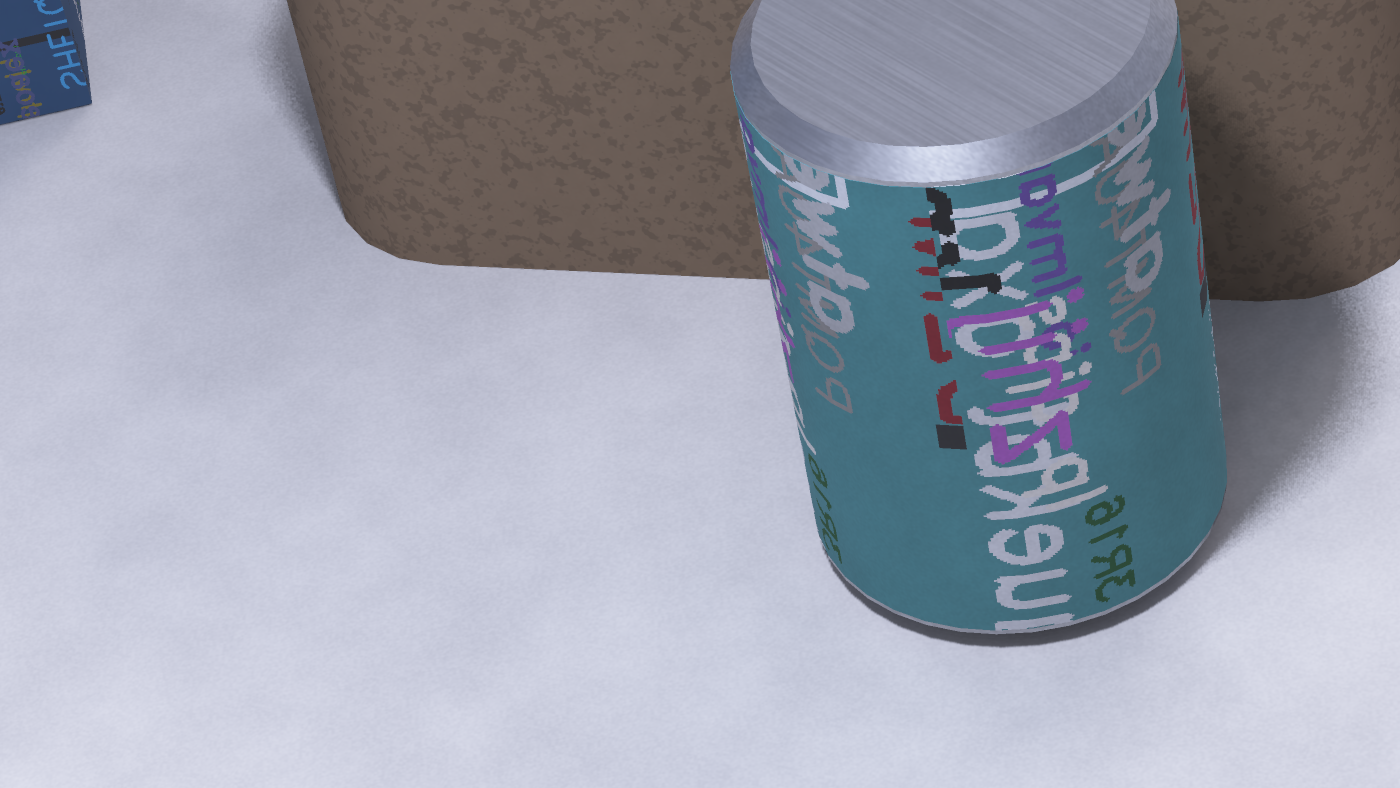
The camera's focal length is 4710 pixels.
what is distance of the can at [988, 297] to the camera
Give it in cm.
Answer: 76.3 centimeters
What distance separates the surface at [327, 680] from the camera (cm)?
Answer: 83.8 centimeters
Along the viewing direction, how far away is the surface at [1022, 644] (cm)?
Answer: 81.7 centimeters
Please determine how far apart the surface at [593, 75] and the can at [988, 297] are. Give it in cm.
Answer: 13.8 centimeters
